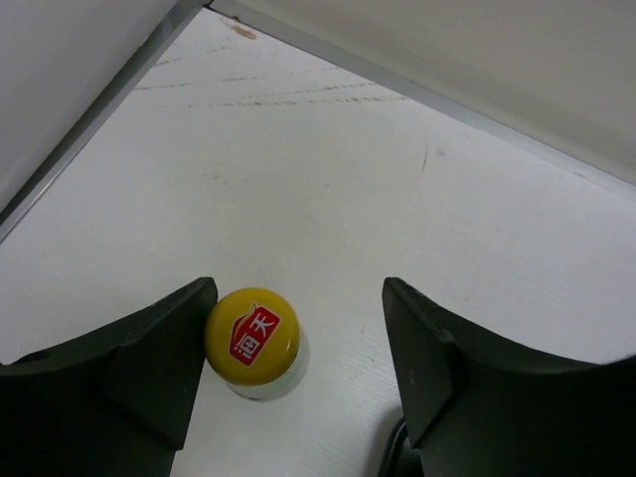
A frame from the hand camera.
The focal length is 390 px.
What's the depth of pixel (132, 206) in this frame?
34.4 cm

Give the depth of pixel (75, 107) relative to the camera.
38.9 cm

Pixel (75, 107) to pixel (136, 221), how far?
15.4 cm

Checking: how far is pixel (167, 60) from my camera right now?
40.0 cm

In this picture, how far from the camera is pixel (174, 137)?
37.0 cm

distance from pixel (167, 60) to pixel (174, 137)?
9.6 cm

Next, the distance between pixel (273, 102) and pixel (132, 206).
16.9 cm

